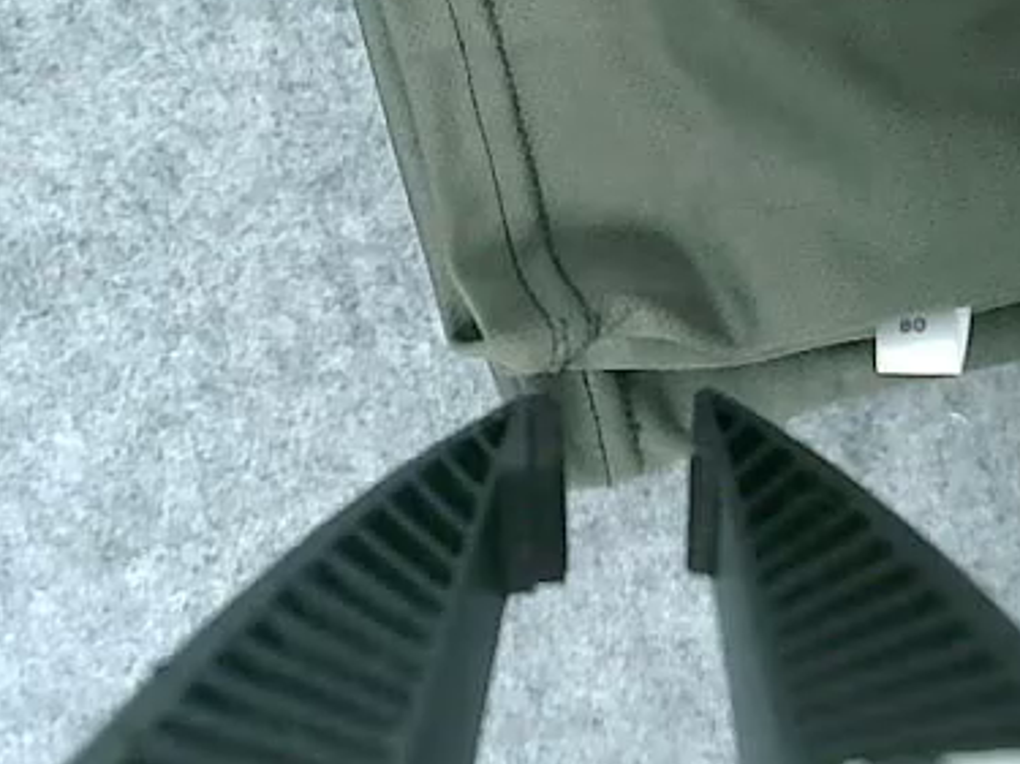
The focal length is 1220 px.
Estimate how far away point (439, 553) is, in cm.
10.4
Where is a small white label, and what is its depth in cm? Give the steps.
Position in the image: (920, 346)
Endpoints: (874, 342), (966, 342)
Apparent span = 966 - 874 = 92 px
Physical span ≈ 1.7 cm
Depth = focal length · physical span / apparent span = 1220 · 1.7 / 92 = 22.5 cm
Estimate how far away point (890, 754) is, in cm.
8.2
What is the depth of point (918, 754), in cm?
8.2
